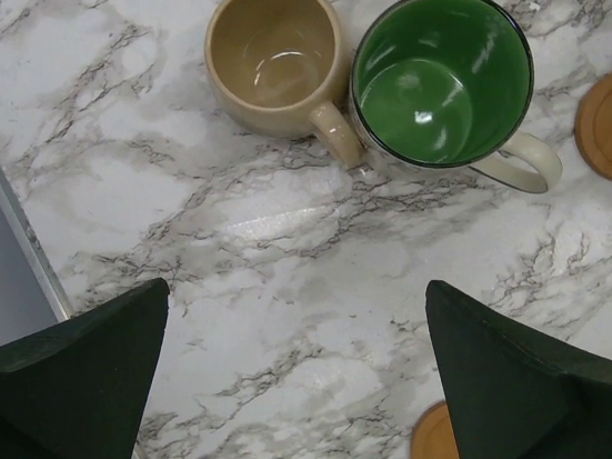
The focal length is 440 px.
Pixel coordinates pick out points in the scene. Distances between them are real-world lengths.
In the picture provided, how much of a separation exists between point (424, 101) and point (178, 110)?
0.204 meters

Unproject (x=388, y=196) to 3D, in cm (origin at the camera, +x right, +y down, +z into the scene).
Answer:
(6.8, -2.7, 35.8)

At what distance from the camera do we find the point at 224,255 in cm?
37.3

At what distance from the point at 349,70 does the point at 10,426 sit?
26.8 centimetres

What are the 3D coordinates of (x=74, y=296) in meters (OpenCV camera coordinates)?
(-0.204, 0.059, 0.386)

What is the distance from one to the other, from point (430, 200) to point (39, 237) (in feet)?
1.118

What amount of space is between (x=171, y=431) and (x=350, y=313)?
19.1 centimetres

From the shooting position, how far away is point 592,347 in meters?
0.348

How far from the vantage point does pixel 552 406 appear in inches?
2.75

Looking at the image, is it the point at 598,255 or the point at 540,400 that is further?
the point at 598,255

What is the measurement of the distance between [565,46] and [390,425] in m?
0.342

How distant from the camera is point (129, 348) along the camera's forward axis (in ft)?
0.391

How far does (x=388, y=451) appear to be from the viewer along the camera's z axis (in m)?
0.367

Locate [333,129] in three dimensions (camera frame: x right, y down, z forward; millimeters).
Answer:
(18, -65, 285)

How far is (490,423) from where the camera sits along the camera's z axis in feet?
0.312

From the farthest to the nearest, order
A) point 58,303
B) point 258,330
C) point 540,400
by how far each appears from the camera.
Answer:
point 58,303, point 258,330, point 540,400

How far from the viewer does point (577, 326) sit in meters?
0.349

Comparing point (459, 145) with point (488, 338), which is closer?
point (488, 338)

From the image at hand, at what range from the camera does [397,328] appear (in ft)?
1.188

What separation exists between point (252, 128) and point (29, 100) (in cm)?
22.3

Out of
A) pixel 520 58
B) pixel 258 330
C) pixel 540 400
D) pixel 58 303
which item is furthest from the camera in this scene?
pixel 58 303

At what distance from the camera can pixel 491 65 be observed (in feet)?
0.896

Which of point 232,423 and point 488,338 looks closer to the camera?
point 488,338
